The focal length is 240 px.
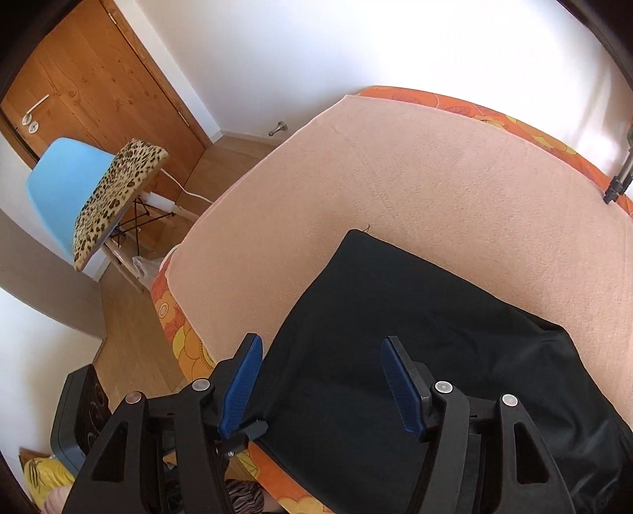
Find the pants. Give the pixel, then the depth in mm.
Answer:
(369, 306), 201 mm

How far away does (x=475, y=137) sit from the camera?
10.49 inches

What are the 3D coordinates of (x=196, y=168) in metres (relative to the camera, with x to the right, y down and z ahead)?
(-0.759, -0.649, 1.269)

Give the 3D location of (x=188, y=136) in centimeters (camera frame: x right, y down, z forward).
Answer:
(-80.0, -84.2, 116.1)

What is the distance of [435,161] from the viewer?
0.866ft

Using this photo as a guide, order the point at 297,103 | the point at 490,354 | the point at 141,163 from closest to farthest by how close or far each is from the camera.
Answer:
the point at 490,354
the point at 141,163
the point at 297,103

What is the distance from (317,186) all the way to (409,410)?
28.3cm

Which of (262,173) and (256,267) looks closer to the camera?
(256,267)

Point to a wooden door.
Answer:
(99, 91)

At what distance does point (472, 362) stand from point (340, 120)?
418mm

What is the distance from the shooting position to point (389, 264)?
0.208m

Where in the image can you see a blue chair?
(63, 189)

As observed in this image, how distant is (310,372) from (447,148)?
0.324m

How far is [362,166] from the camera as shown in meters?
0.294

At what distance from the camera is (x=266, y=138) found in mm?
1053

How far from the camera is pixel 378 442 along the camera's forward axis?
14.9 cm

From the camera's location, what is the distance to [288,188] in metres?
0.315

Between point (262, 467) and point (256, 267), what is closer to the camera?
point (262, 467)

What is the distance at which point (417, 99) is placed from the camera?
36.3 centimetres

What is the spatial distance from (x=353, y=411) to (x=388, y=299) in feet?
0.315
